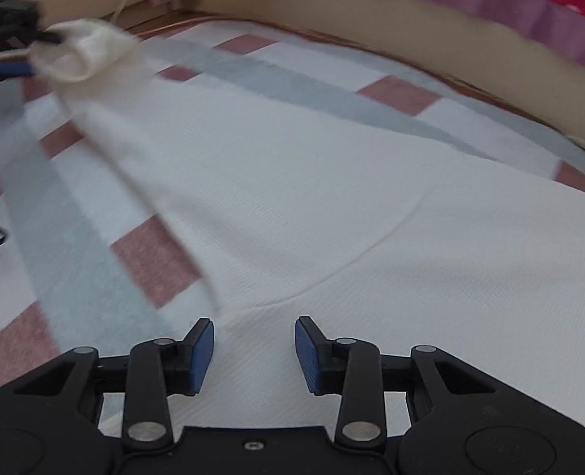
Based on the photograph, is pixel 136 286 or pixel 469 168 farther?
pixel 469 168

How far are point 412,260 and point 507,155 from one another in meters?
0.158

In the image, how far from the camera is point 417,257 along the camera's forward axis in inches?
8.17

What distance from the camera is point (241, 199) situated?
9.50 inches

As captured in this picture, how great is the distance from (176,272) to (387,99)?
10.14 inches

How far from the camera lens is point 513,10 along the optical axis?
9.92 inches

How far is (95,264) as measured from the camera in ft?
0.717

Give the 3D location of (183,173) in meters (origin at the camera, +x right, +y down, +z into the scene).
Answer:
(-0.081, -0.048, 0.260)

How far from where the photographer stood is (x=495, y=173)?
255 mm

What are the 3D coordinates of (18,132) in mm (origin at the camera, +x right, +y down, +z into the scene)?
(-354, -141, 358)

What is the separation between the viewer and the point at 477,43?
0.308m

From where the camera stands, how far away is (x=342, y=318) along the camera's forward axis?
0.183 metres

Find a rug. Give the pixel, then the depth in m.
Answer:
(74, 258), 0.223 m

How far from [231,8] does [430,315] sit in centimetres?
60.5

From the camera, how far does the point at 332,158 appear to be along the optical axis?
268 millimetres

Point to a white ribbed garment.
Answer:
[307,208]

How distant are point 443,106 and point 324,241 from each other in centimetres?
21.3

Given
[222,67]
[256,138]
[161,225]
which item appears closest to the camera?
[161,225]

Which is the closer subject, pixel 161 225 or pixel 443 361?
pixel 443 361
